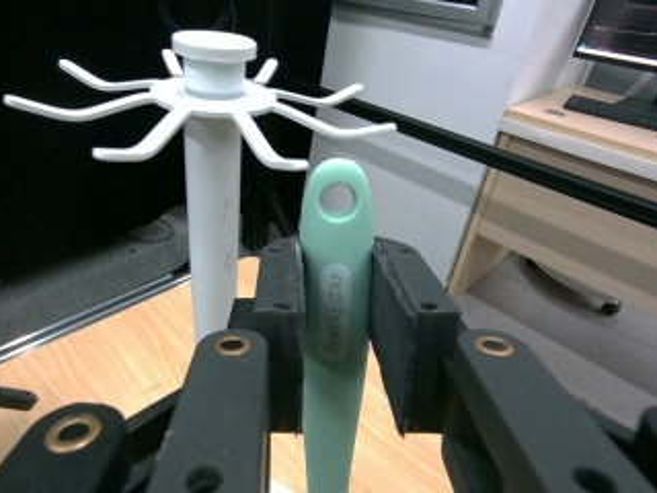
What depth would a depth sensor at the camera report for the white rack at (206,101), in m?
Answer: It's 0.14m away.
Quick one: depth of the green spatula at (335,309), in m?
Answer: That's 0.11m.
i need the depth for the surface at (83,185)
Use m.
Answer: Around 1.40m.
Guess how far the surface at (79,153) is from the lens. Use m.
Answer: It's 1.33m away.
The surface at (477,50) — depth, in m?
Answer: It's 1.31m away.
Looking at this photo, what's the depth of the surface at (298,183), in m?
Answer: It's about 1.59m away.
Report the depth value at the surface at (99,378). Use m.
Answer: 0.52m, roughly.
